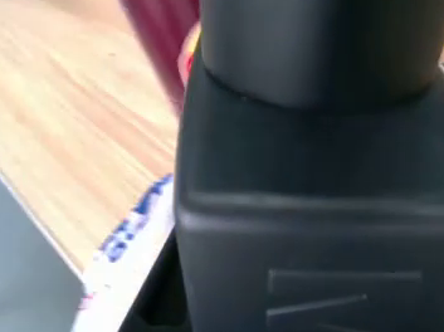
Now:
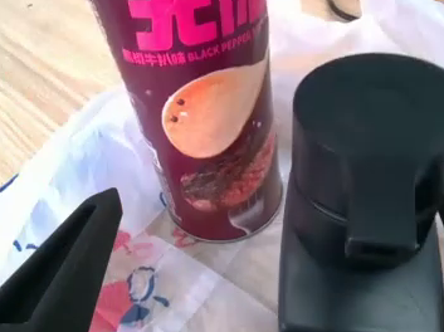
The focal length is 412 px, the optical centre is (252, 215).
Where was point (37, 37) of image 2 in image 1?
[121, 86]
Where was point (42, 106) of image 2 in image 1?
[132, 152]
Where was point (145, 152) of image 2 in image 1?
hidden
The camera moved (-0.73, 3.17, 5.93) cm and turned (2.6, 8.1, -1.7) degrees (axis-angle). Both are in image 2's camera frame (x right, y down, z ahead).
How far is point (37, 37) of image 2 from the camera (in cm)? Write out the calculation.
Match in image 1: (121, 86)
Lens distortion: small
Without the rotation = (121, 86) rotated by (-2.6, -8.1, 1.7) degrees = (60, 95)
Parallax in y = 95 - 37 = 58 px
Pixels from centre = 95 - 215 = -120 px
Depth = (focal length × move down - pixels from centre × move ahead) / parallax = (412 × 3.17 - (-120) × 5.93) / 58 = (1306.04 - (-711.6)) / 58 = 2017.64 / 58 = 34.8 cm
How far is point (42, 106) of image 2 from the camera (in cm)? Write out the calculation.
Match in image 1: (132, 152)
Lens distortion: small
Without the rotation = (132, 152) rotated by (-2.6, -8.1, 1.7) degrees = (68, 164)
Parallax in y = 164 - 106 = 58 px
Pixels from centre = 164 - 215 = -51 px
Depth = (focal length × move down - pixels from centre × move ahead) / parallax = (412 × 3.17 - (-51) × 5.93) / 58 = (1306.04 - (-302.43)) / 58 = 1608.47 / 58 = 27.7 cm
